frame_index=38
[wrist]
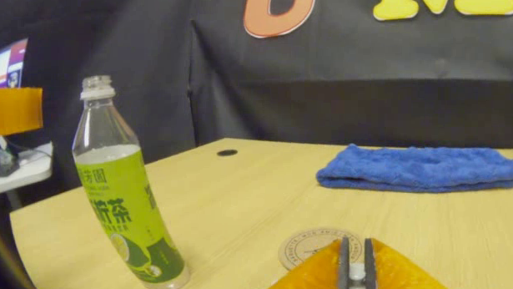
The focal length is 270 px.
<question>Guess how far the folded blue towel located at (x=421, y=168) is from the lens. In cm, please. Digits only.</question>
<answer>38.1</answer>
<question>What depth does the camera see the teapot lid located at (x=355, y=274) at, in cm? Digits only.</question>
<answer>10.4</answer>
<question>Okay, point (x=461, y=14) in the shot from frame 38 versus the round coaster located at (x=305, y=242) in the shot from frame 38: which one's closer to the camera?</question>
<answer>round coaster located at (x=305, y=242) in the shot from frame 38</answer>
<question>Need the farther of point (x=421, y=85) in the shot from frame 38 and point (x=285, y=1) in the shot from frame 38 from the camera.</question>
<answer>point (x=285, y=1) in the shot from frame 38</answer>
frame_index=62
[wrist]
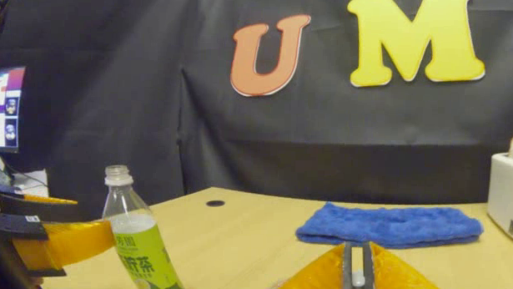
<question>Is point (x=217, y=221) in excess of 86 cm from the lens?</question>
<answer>No.</answer>
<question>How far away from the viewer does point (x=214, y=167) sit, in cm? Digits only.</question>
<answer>102.1</answer>
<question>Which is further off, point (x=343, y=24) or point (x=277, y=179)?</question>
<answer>point (x=277, y=179)</answer>
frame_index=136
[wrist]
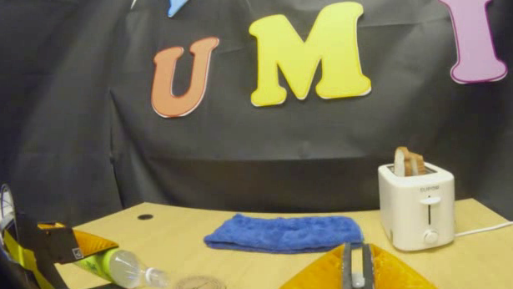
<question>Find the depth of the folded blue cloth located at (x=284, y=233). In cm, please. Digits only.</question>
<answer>58.2</answer>
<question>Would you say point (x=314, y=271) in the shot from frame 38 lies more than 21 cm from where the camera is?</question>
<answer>No.</answer>
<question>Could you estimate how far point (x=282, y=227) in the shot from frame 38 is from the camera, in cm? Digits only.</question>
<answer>31.6</answer>
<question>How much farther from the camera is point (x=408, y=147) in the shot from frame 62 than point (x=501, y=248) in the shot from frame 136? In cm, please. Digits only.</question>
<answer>27.5</answer>
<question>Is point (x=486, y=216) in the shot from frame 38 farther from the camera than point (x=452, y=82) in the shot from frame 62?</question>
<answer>No.</answer>
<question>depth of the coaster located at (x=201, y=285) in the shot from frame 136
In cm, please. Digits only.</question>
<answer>40.7</answer>
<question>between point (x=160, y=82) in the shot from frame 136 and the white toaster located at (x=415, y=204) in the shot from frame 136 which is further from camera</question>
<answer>point (x=160, y=82) in the shot from frame 136</answer>
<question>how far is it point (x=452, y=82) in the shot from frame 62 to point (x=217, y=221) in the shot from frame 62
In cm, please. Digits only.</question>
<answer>68.1</answer>
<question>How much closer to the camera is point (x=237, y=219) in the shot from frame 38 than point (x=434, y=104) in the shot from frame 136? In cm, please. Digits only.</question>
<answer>17.3</answer>
